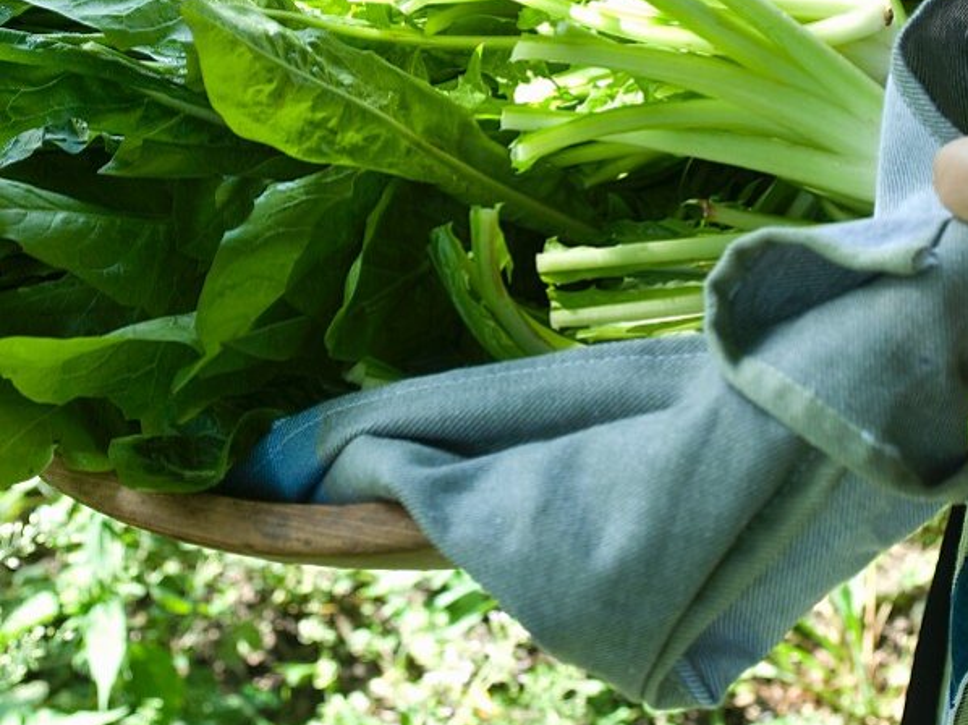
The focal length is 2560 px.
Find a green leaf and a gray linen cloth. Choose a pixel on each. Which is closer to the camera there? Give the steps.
Green leaf: pixel (352, 112), depth ≈ 120.6 cm
Gray linen cloth: pixel (740, 405), depth ≈ 102.5 cm
Comparison: 102.5 < 120.6
Closer to the camera: gray linen cloth
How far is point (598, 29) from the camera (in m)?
1.295
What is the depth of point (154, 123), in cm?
127.1
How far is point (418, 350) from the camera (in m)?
1.264
